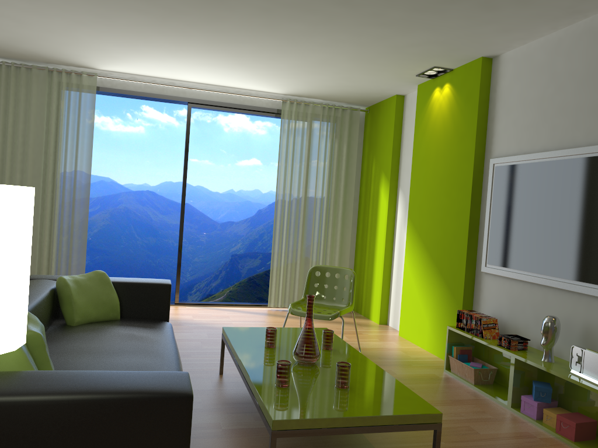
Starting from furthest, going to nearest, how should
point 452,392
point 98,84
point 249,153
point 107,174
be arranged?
point 249,153 → point 107,174 → point 98,84 → point 452,392

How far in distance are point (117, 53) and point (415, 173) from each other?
10.5 feet

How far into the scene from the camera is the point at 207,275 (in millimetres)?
12425

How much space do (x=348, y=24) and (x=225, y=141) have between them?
884cm

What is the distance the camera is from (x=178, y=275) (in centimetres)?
622

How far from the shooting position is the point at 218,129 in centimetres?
1235

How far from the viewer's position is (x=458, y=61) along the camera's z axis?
4.52m

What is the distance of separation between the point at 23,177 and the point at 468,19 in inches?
186

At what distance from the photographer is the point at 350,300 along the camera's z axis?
4491 millimetres

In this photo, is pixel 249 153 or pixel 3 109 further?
pixel 249 153

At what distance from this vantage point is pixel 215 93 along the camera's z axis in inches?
245

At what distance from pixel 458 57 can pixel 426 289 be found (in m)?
2.13

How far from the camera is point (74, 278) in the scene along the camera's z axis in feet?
11.6

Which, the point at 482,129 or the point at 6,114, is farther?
the point at 6,114

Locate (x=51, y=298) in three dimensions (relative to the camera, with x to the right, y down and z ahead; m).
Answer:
(-1.60, 0.48, 3.34)

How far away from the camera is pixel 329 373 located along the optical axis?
2876 mm

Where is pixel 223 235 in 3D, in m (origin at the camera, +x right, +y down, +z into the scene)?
(-1.81, 0.27, 12.46)

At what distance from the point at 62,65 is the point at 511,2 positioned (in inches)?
181

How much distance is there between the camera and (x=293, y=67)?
507 cm

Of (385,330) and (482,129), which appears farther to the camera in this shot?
(385,330)

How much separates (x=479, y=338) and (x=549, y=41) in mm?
2222

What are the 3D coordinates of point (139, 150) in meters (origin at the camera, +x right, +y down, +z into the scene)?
(-3.66, -1.68, 11.85)

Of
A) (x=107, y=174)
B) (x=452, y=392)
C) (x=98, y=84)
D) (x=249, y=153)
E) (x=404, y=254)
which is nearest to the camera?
(x=452, y=392)
